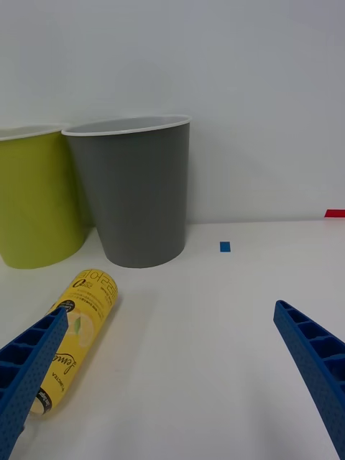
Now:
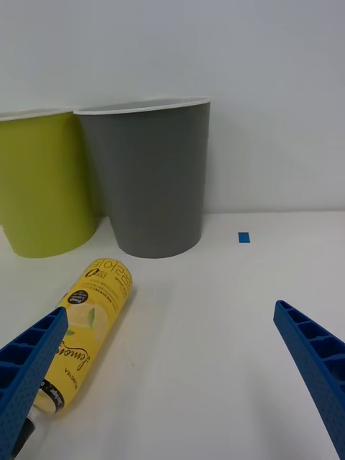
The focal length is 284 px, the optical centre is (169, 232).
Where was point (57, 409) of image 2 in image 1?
[45, 410]
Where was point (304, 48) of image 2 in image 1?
[277, 72]
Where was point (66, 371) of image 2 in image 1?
[53, 375]
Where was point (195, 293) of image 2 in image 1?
[177, 301]
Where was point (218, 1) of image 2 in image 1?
[196, 30]
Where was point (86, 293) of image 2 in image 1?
[73, 303]
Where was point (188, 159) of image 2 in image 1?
[169, 175]
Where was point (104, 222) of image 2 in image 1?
[92, 233]
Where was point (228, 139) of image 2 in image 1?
[210, 154]
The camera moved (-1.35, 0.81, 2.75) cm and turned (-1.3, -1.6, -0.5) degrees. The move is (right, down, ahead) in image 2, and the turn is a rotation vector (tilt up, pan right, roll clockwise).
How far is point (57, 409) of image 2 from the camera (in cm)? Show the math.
In image 1: (45, 410)
Lens distortion: too large to triangulate
Depth ≈ 23.4 cm
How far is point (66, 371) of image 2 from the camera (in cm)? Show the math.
In image 1: (53, 375)
Lens distortion: small
Without the rotation = (53, 375) rotated by (1.3, 1.6, 0.5) degrees = (62, 365)
Disparity in y = 365 − 371 = -6 px, too small to triangulate
Depth ≈ 23.7 cm
